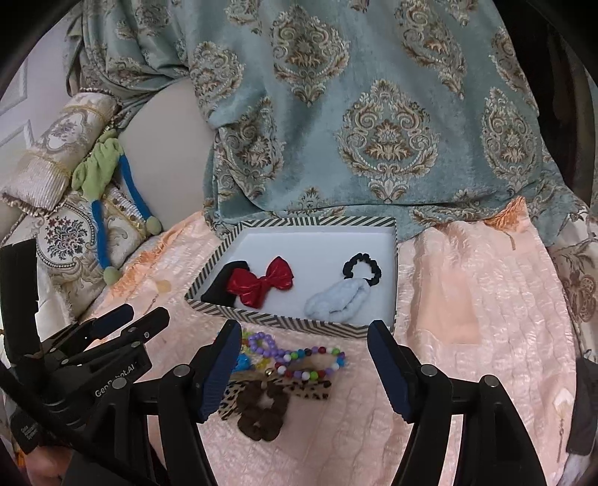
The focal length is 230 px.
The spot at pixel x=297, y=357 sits 26.5 centimeters from the camera.
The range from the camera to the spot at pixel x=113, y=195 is 66.2 centimeters.
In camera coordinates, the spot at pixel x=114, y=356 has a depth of 9.5 centimeters.
